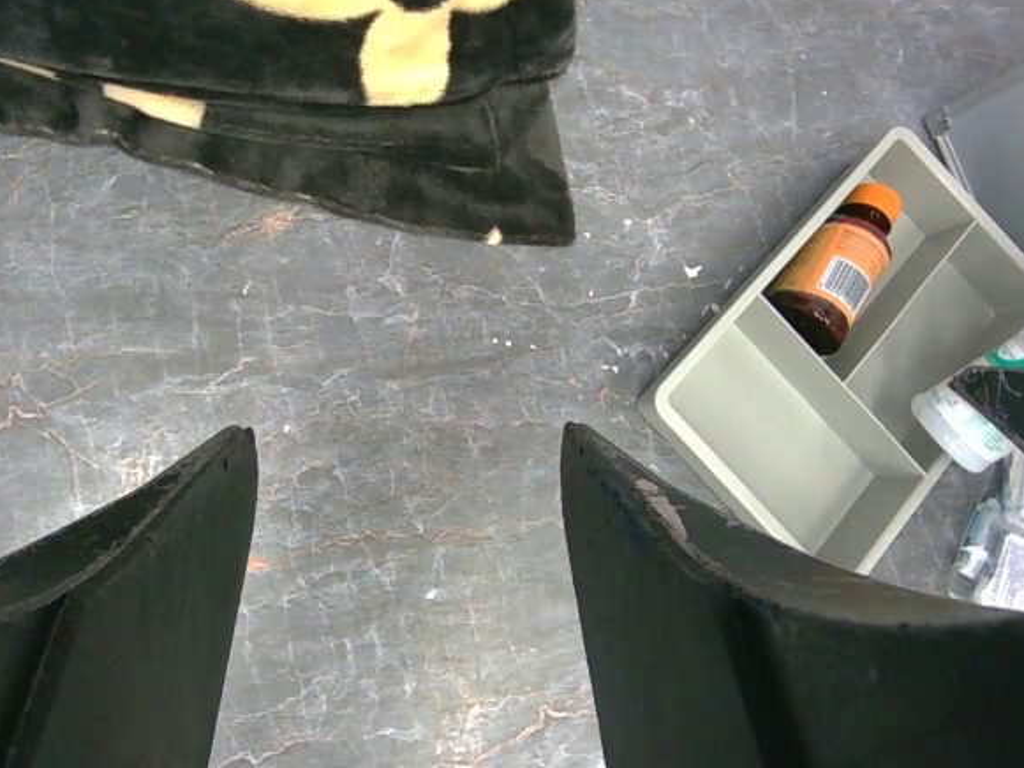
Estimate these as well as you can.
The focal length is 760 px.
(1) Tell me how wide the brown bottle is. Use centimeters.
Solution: 3.9
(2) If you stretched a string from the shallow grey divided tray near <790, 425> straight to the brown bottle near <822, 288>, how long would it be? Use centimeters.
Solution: 8.1
